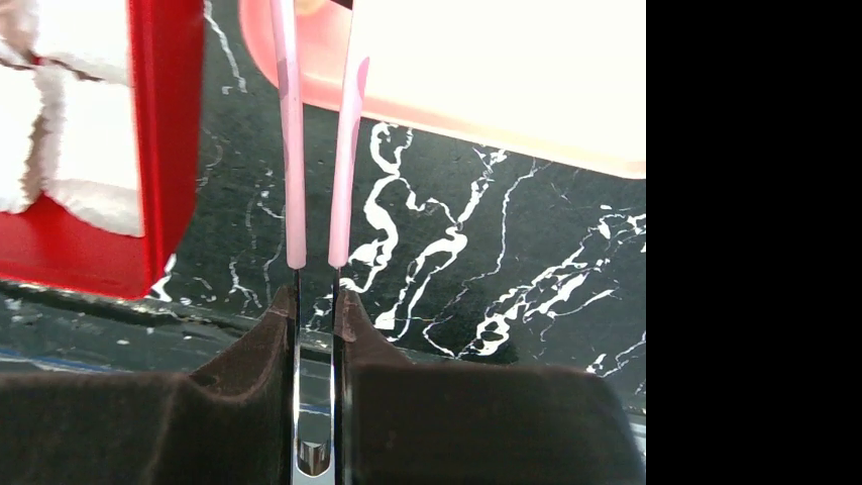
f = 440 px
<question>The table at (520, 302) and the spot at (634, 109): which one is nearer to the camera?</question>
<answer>The spot at (634, 109).</answer>
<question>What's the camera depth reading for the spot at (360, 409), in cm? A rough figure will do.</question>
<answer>3cm.</answer>
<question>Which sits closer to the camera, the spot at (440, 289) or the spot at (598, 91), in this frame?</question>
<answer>The spot at (598, 91).</answer>
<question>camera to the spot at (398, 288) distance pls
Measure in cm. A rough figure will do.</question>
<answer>28cm.</answer>
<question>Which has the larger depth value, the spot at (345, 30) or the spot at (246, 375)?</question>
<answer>The spot at (345, 30).</answer>
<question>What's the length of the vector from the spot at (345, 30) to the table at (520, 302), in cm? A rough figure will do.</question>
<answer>20cm.</answer>
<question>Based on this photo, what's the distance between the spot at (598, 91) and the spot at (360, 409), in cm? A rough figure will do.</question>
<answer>22cm.</answer>
